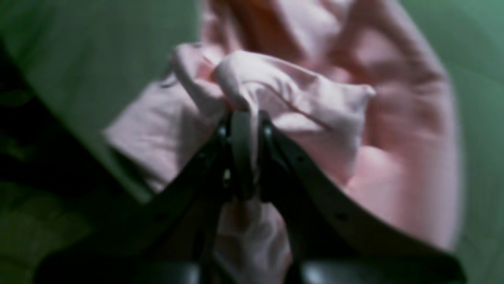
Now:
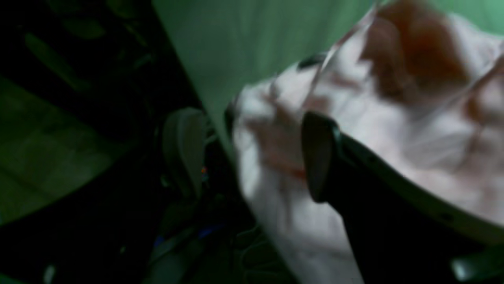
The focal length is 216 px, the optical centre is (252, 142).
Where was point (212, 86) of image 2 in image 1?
[80, 129]
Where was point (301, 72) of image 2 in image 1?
[152, 89]
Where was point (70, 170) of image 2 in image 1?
[36, 248]
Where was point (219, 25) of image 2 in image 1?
[71, 64]
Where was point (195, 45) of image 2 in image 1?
[51, 93]
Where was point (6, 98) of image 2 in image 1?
out of view
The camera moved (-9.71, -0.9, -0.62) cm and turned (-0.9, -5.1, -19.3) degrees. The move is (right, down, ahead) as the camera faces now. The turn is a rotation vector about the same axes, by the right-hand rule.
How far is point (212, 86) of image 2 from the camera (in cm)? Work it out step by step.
Same point in image 1: (80, 129)
Lens distortion: small
With the camera's turn undone = (80, 129) rotated by (0.9, 5.1, 19.3) degrees = (122, 77)
Disparity in x = 122 - 212 = -90 px
Pixels from centre = 122 - 252 = -130 px
Depth = (focal length × move right - pixels from centre × move ahead) / disparity = (216 × (-9.71) - (-130) × (-0.62)) / (-90) = (-2097.36 - 80.6) / (-90) = -2177.96 / (-90) = 24.2 cm
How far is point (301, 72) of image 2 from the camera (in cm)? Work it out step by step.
Same point in image 1: (152, 89)
Lens distortion: small
With the camera's turn undone = (152, 89) rotated by (0.9, 5.1, 19.3) degrees = (196, 61)
Disparity in x = 196 - 301 = -105 px
Pixels from centre = 196 - 252 = -56 px
Depth = (focal length × move right - pixels from centre × move ahead) / disparity = (216 × (-9.71) - (-56) × (-0.62)) / (-105) = (-2097.36 - 34.72) / (-105) = -2132.08 / (-105) = 20.3 cm
